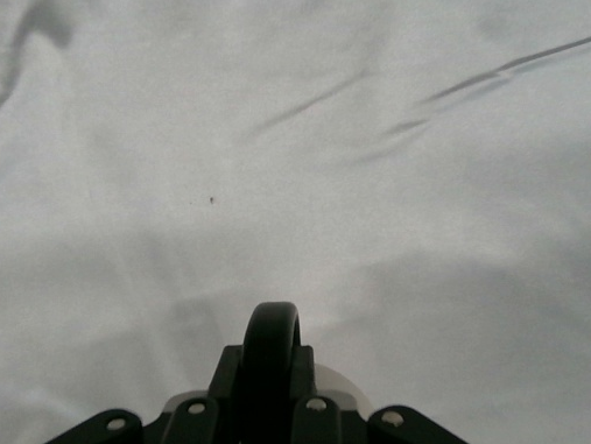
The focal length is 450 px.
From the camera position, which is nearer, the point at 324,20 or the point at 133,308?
the point at 324,20

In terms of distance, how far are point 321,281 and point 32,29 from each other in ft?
0.72

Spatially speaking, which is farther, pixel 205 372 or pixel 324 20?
pixel 205 372

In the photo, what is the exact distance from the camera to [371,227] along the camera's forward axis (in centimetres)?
25.9

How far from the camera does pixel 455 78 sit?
9.78 inches

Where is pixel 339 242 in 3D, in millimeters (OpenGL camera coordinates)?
(25, -12, -261)

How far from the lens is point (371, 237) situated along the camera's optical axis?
0.852 feet

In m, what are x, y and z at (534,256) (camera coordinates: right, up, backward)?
(0.137, -0.020, -0.258)

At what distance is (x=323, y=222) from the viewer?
0.26 m

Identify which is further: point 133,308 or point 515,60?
point 133,308

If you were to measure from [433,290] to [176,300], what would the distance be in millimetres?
150

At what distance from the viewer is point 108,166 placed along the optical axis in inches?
10.24

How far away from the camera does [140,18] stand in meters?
0.25

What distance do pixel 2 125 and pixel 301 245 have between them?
0.615 ft

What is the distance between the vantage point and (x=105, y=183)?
26.1 cm

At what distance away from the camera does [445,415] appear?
0.27 metres

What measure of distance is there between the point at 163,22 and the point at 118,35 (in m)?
0.03
